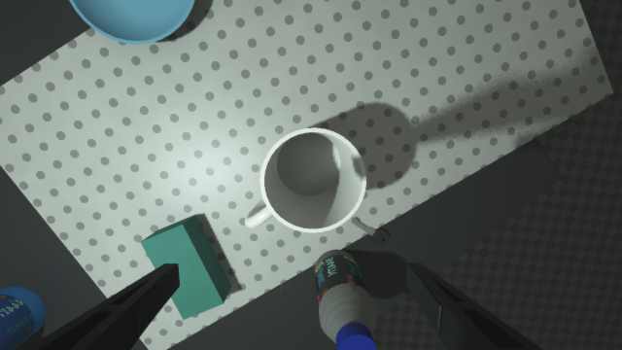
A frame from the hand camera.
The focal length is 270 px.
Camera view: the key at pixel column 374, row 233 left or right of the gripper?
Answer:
right
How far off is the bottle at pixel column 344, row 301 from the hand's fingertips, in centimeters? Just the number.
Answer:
15.9
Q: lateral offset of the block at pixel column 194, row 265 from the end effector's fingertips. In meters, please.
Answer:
left 0.114
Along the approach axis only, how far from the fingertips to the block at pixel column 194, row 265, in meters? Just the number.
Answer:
0.178
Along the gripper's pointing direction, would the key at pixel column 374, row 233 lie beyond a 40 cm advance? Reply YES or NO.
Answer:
NO
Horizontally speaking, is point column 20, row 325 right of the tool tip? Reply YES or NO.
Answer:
NO
